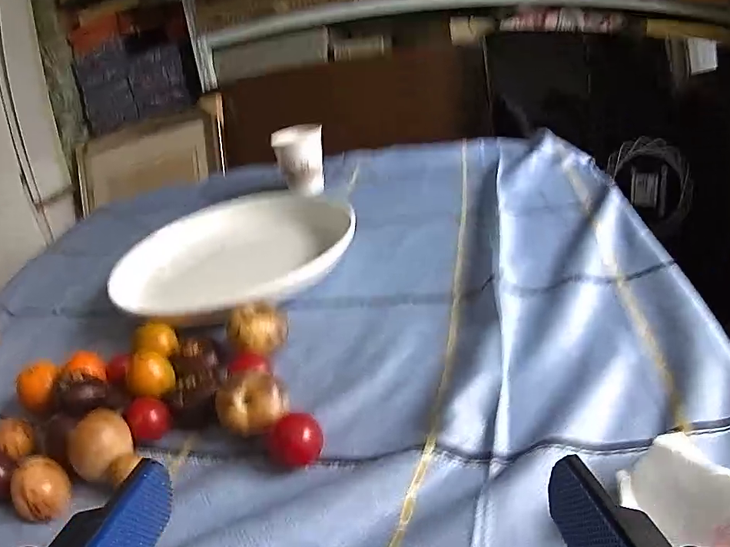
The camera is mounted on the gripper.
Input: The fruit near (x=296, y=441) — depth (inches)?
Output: 9.8in
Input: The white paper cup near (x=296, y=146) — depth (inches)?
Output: 24.2in
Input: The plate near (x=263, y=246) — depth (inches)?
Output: 19.9in
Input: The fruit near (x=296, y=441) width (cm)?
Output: 3.1cm
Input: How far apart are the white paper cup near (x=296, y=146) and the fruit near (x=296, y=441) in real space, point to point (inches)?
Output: 19.1in
